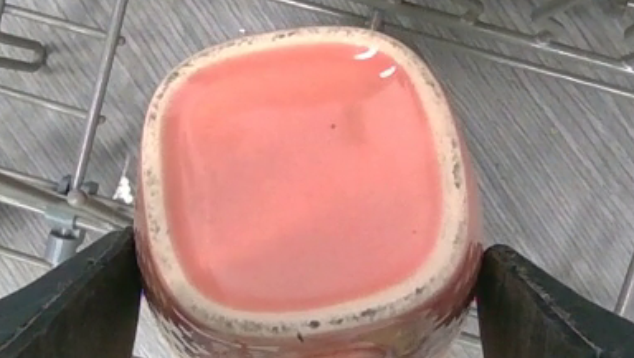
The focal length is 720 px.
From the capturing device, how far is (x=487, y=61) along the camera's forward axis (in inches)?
10.87

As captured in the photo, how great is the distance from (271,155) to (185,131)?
0.01 m

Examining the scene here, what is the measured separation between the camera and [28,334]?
0.302 ft

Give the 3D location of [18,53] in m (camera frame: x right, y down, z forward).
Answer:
(-0.125, -0.053, 0.298)

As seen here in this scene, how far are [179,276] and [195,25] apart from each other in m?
0.20

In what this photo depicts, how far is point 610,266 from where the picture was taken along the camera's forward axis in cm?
28.0

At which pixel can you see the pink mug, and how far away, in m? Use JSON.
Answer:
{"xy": [304, 180], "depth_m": 0.113}

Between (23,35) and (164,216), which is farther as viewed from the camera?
(23,35)

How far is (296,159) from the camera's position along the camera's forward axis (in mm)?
113

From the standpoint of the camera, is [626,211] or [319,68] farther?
[626,211]

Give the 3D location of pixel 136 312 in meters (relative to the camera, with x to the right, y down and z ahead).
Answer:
(-0.036, 0.027, 0.143)

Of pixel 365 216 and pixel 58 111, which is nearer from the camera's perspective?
pixel 365 216

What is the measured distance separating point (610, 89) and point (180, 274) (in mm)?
212

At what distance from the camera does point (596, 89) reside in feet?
0.89

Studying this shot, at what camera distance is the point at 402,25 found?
0.906ft

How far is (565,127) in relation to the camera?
0.28m

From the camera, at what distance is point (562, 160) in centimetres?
27.7

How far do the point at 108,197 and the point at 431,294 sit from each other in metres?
0.22
